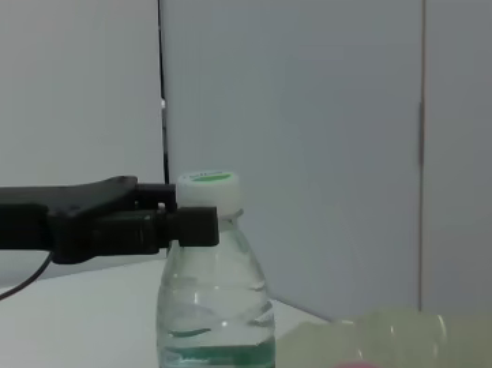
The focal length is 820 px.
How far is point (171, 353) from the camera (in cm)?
42.2
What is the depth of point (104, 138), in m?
0.965
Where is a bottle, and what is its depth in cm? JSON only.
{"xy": [216, 319], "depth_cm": 41.6}
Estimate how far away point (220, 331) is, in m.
0.416
